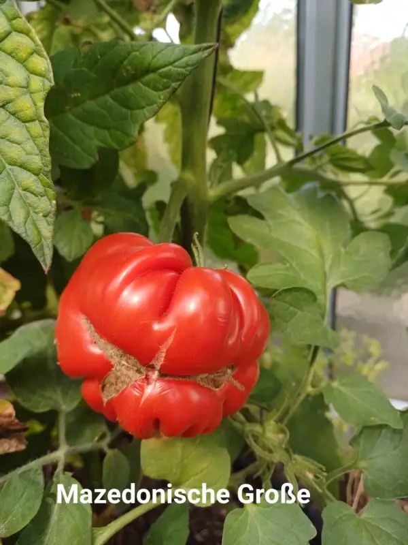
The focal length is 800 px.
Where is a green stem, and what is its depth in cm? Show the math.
Pixel: (283, 167)
Edges: (210, 197), (385, 120)
Size in the image = √((385 - 210)² + (197 - 120)²) = 191 px
Physical size ≈ 12.0 cm
Distance from the camera = focal length · physical size / size in the image = 800 · 12.0 / 191 = 50.3 cm
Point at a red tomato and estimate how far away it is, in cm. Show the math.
Pixel: (160, 337)
Edges: (72, 278), (247, 394)
Size in the image = √((247 - 72)² + (394 - 278)²) = 210 px
Physical size ≈ 10.5 cm
Distance from the camera = focal length · physical size / size in the image = 800 · 10.5 / 210 = 40.0 cm
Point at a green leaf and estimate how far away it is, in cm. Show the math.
Pixel: (112, 95)
Edges: (51, 135), (213, 45)
Size in the image = √((213 - 51)² + (135 - 45)²) = 185 px
Physical size ≈ 9.8 cm
Distance from the camera = focal length · physical size / size in the image = 800 · 9.8 / 185 = 42.4 cm
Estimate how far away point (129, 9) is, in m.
0.54
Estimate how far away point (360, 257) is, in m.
0.49
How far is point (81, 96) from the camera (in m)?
0.43
